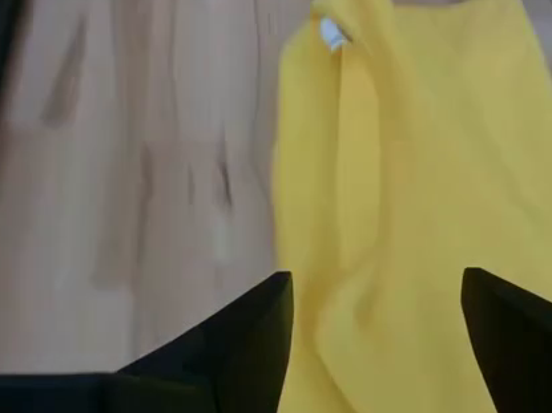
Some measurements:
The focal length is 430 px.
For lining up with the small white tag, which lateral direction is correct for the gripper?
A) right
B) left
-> B)
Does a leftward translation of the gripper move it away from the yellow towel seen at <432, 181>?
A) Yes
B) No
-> A)
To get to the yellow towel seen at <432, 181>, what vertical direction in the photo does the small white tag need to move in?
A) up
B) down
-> B)
